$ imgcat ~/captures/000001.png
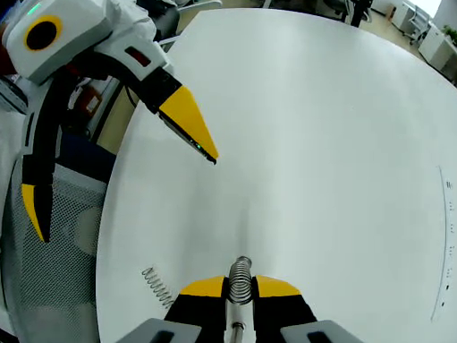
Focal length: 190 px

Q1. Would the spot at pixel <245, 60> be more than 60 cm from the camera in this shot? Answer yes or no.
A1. No.

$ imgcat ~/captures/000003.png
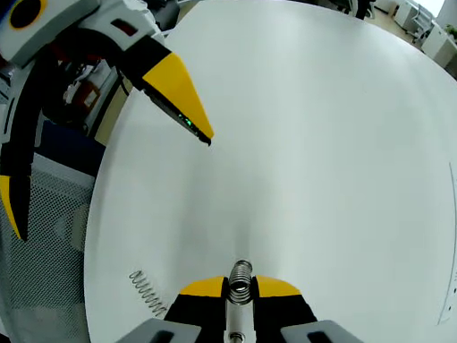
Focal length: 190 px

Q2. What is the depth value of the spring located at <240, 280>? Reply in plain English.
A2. 10.0 cm from the camera.

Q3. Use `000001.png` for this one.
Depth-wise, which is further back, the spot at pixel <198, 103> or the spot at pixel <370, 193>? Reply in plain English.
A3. The spot at pixel <198, 103> is the more distant one.

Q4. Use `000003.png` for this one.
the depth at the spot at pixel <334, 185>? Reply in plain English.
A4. About 17.4 cm.

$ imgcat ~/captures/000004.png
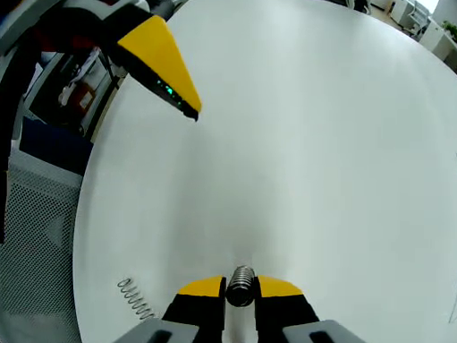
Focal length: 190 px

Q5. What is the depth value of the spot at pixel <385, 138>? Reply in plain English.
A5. The spot at pixel <385, 138> sits about 15.8 cm away.

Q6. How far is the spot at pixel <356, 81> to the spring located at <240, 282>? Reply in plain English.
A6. I get 26.4 cm.

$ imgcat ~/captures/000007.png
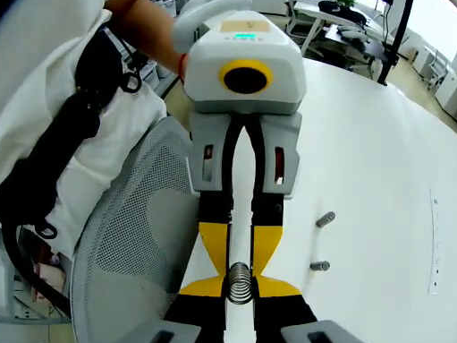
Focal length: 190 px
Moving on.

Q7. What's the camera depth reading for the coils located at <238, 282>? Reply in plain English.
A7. The coils located at <238, 282> sits about 10.1 cm away.

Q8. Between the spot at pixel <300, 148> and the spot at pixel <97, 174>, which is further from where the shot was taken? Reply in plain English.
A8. The spot at pixel <300, 148>, I'd say.

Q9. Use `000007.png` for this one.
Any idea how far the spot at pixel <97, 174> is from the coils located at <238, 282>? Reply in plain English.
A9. Close to 18.6 cm.

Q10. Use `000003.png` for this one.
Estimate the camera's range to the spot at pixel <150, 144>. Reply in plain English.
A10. 21.7 cm from the camera.

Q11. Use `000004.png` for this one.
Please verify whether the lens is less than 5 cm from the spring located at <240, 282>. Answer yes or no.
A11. No.

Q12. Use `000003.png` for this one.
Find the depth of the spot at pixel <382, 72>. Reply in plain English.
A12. Approximately 22.5 cm.

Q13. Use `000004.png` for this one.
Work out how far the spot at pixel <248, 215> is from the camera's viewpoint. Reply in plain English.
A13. The camera is 15.1 cm from the spot at pixel <248, 215>.

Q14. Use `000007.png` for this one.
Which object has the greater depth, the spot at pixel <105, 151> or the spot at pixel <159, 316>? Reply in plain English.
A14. Probably the spot at pixel <159, 316>.

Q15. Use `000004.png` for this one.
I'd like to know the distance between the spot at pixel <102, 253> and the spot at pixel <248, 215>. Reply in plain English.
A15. Somewhere around 16.0 cm.

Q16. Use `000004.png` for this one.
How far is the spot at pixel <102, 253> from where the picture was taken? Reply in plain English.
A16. The camera is 15.4 cm from the spot at pixel <102, 253>.

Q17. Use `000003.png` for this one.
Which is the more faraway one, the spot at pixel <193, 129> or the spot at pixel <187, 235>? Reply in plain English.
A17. Looks like the spot at pixel <187, 235>.

